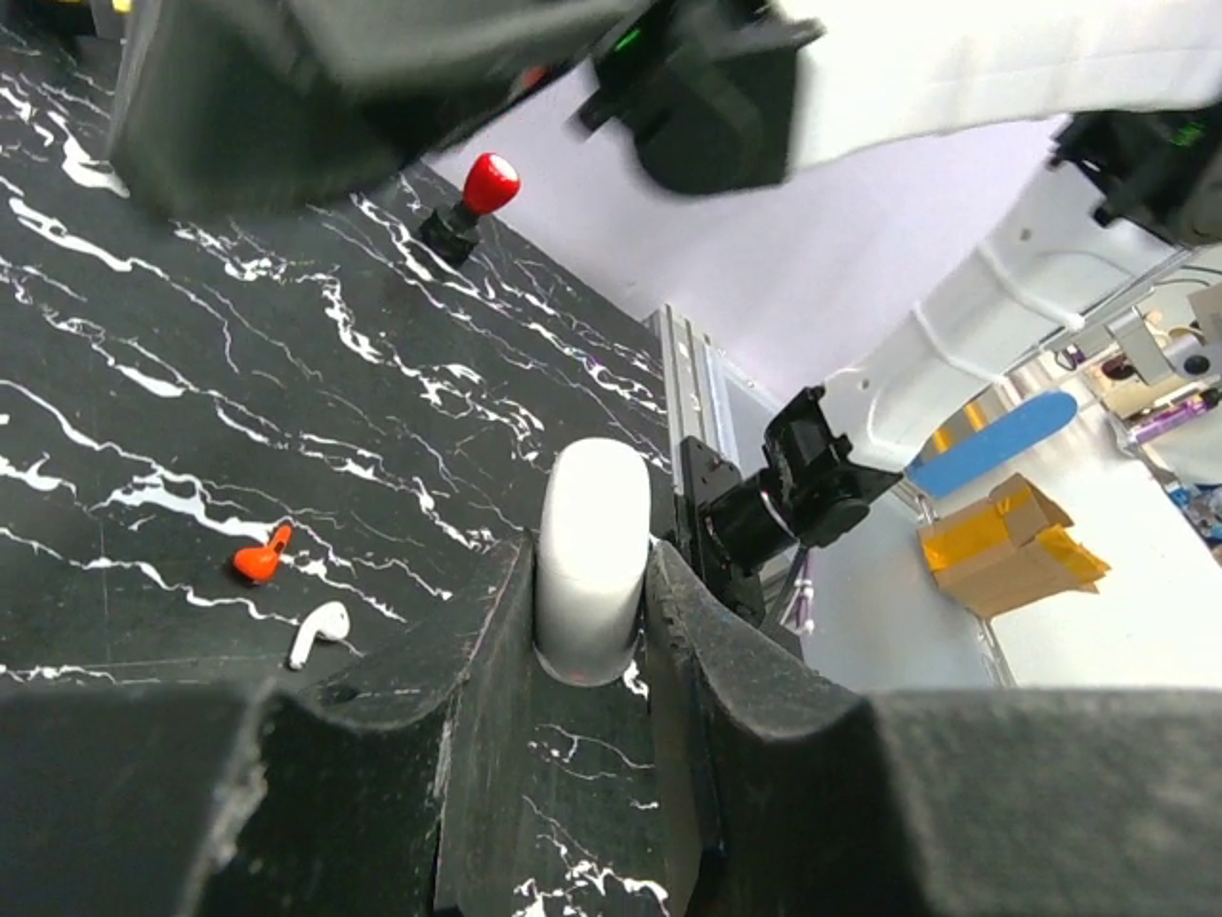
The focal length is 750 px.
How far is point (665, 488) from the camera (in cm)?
58.6
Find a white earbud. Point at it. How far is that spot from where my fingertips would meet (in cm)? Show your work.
Where the fingertips would meet: pixel (588, 559), depth ≈ 14.9 cm
White earbud: pixel (325, 621), depth ≈ 31.8 cm
Ahead = object depth - fingertip depth = 31.8 - 14.9 = 16.9 cm
Right of the fingertips ≈ -11.4 cm
Down from the fingertips ≈ 4.8 cm
Total distance = √(ahead² + right² + down²) = √(16.9² + (-11.4)² + 4.8²) = 20.9 cm
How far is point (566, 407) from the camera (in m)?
0.551
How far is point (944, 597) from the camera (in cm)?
89.0
